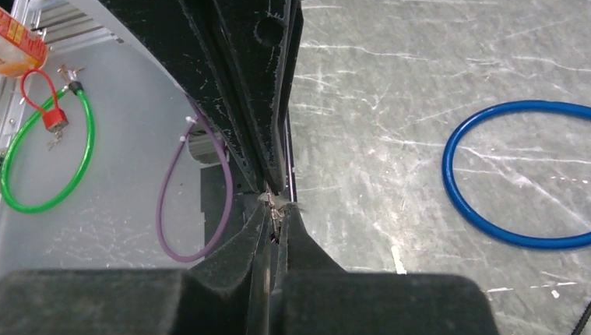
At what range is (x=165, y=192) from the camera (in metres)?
0.48

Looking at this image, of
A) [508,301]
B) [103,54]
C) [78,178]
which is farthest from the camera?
[103,54]

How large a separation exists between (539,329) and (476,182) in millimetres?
158

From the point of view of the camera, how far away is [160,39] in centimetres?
8.8

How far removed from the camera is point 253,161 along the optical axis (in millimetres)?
132

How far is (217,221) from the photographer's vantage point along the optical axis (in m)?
0.45

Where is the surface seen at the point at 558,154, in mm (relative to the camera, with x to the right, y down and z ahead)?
(301, -15, 385)

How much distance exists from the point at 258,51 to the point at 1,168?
2.276 ft

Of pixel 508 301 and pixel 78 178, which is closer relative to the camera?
pixel 508 301

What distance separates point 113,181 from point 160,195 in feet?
0.31

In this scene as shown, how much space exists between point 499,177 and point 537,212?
0.172 ft

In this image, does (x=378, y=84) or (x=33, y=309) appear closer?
(x=33, y=309)

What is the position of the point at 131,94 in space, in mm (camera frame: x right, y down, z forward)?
(-280, -125, 573)

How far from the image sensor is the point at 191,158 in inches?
19.53

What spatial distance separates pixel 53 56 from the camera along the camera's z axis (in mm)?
663

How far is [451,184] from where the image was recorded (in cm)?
39.2

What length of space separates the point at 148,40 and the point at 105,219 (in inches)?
19.10

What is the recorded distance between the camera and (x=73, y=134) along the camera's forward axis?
0.57 metres

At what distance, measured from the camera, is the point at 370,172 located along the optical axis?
1.410ft

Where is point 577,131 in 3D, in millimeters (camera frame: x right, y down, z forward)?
(325, -42, 390)

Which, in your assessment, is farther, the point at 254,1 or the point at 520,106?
the point at 520,106

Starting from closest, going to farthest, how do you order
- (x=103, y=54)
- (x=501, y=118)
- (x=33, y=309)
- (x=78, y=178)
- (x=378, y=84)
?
(x=33, y=309) → (x=501, y=118) → (x=378, y=84) → (x=78, y=178) → (x=103, y=54)
